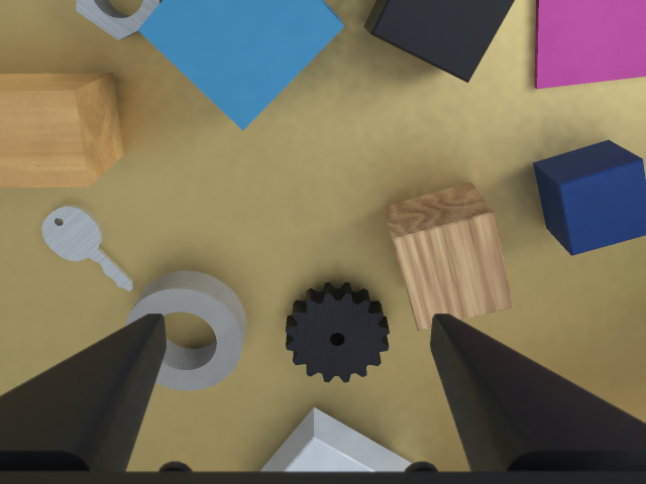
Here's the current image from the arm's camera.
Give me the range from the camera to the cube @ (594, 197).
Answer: 10.0 inches.
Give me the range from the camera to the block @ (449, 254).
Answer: 10.0 inches.
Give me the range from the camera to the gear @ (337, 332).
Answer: 11.8 inches.
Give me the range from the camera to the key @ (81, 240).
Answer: 11.4 inches.
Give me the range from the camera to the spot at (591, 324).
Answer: 12.3 inches.
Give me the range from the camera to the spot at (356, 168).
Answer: 11.1 inches.
